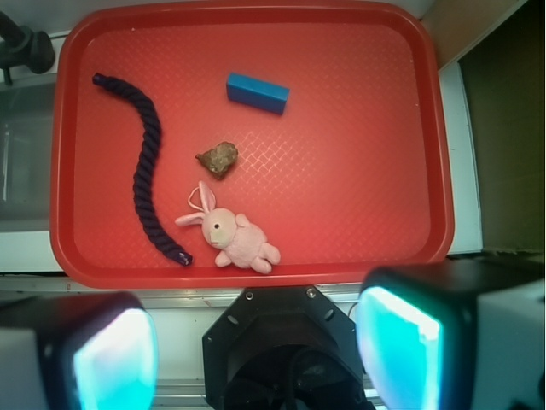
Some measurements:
- the pink bunny at column 232, row 240 observed depth (centimeters): 26.1
- the point at column 389, row 85 observed depth (centimeters): 30.3
- the point at column 297, row 302 observed depth (centimeters): 26.7
- the point at column 304, row 79 observed depth (centimeters): 30.0
- the red tray at column 375, row 128 observed depth (centimeters): 29.9
